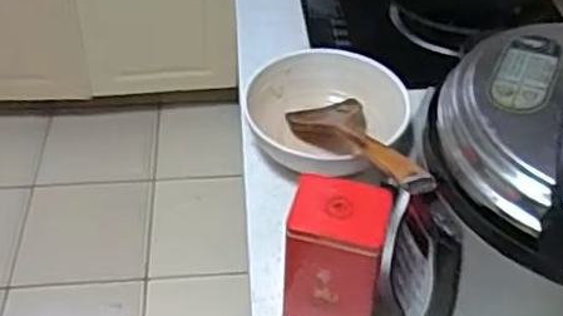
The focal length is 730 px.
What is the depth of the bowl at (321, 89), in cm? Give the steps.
Endpoints: (243, 112), (411, 112)
Real size: about 20.1 cm
Size in pixels = 411 - 243 = 168 px
Distance = focal length * real size / size in pixels = 730 * 20.1 / 168 = 87.3 cm
